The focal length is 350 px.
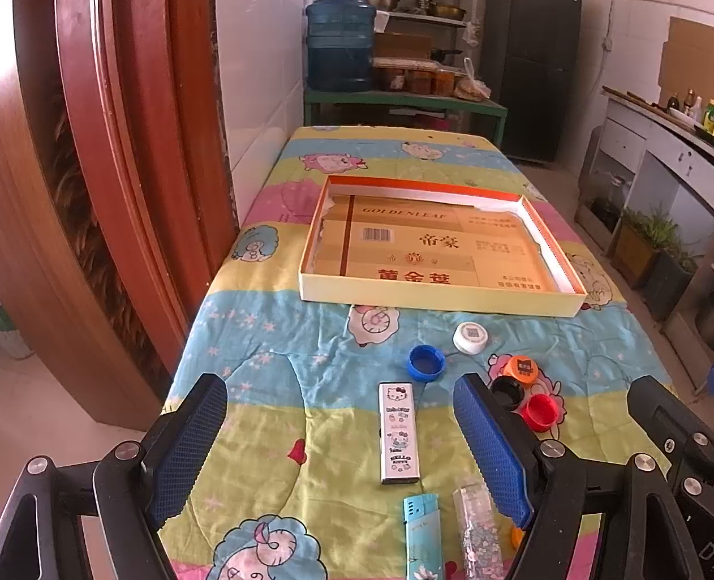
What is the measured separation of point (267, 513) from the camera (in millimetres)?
186

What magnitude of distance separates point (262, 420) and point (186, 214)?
0.22 m

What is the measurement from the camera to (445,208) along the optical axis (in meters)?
0.49

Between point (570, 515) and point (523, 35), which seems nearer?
point (570, 515)

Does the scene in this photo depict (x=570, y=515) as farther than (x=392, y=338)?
No

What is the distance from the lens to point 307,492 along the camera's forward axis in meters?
0.20

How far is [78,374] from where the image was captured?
540 millimetres

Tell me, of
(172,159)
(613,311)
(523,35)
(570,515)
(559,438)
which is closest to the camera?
(570,515)

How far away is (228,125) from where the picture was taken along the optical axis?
0.36 meters

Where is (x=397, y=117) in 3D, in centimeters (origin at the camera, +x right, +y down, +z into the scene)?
(24.8, -102.1, 188.5)

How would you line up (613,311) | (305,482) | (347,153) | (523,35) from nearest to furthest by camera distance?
(305,482)
(613,311)
(347,153)
(523,35)

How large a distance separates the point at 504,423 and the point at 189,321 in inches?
16.28

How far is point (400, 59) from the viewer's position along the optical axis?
1175mm

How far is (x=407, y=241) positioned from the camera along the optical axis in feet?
1.34

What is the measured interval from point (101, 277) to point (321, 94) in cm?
107.4

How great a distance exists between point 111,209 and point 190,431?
335 mm

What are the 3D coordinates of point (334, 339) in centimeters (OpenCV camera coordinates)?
(-2.0, 4.2, 29.8)

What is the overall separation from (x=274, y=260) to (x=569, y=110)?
8.889 feet

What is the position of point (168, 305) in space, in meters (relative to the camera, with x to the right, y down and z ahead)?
(-0.231, 0.020, 0.386)

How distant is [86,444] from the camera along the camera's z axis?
63.9 cm

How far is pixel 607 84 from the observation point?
1599 mm

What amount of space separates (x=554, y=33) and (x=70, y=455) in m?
3.14

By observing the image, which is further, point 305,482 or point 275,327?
point 275,327
